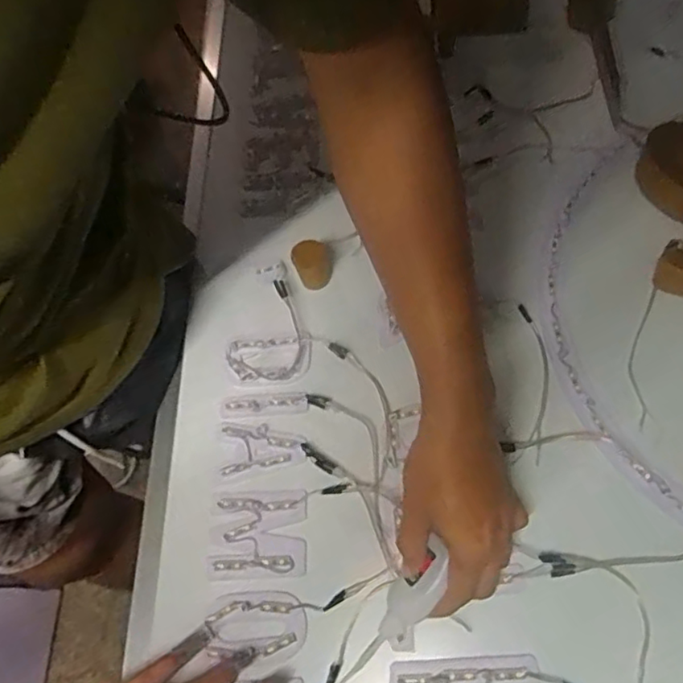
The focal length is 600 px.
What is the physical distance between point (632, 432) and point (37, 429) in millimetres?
492

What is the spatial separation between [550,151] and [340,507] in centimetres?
42.9

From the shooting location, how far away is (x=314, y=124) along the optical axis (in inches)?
27.37

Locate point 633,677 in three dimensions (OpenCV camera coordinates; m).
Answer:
(0.220, 0.252, 0.432)

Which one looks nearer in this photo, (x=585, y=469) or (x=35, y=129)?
(x=35, y=129)

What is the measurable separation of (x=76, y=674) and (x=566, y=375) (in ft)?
3.790

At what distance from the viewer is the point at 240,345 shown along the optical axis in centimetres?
58.6

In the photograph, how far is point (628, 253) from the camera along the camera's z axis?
22.30 inches

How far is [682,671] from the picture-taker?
1.435 ft

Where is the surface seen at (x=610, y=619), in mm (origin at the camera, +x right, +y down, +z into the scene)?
(209, 215, 447)

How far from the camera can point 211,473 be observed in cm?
54.8

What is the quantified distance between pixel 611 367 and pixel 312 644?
345 mm

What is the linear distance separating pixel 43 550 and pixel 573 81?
78.2 cm

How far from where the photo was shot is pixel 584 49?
26.72 inches

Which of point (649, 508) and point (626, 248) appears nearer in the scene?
point (649, 508)

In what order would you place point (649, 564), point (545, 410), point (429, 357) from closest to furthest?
1. point (429, 357)
2. point (649, 564)
3. point (545, 410)

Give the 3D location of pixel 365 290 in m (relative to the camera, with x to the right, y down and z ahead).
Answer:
(0.026, -0.051, 0.596)

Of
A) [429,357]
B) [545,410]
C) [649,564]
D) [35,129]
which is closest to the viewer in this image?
[35,129]

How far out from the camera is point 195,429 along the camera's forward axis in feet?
1.861

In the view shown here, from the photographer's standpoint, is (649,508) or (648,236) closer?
(649,508)

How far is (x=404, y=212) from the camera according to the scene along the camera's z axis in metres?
0.390

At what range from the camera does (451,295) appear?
0.390 m

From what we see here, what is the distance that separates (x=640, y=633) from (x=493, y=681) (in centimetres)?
11.9
